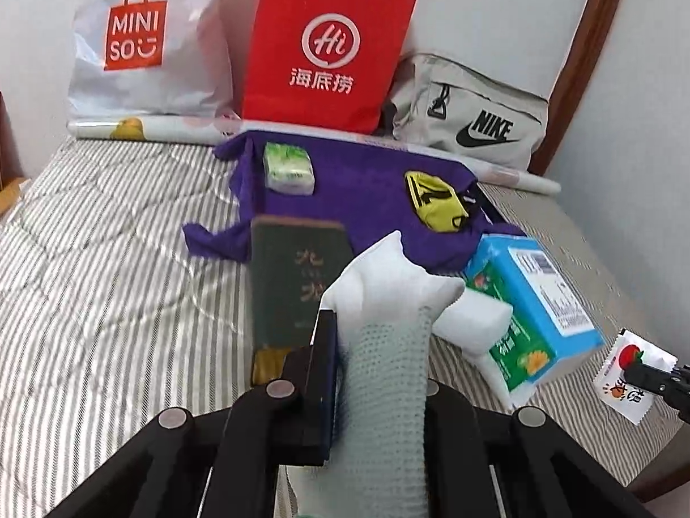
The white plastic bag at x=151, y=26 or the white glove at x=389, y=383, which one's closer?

white glove

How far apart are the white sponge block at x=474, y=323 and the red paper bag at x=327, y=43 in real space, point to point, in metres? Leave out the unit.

0.42

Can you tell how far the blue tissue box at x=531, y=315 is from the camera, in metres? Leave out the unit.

0.27

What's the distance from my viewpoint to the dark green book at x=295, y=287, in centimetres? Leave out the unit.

22

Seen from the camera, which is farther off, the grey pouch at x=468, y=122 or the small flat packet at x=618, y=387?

grey pouch

